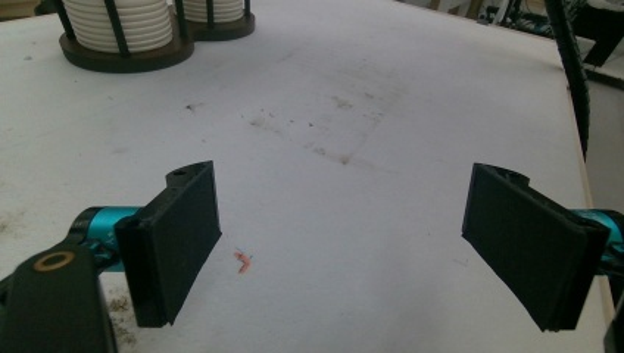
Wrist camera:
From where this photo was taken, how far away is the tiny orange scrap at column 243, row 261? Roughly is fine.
6 inches

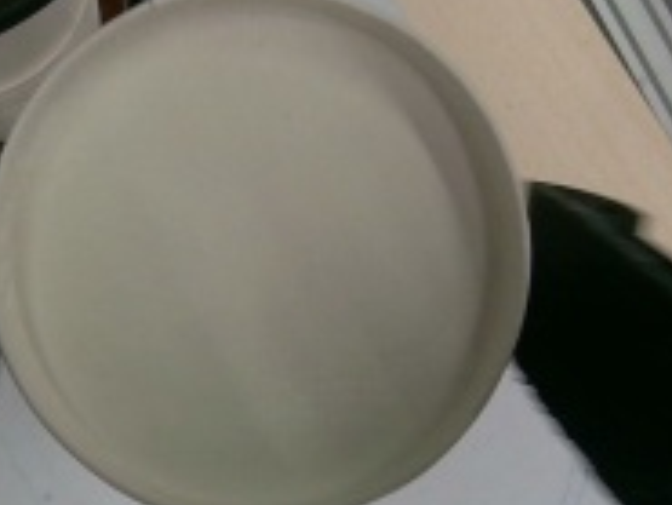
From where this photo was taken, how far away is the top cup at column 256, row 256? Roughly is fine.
4 inches

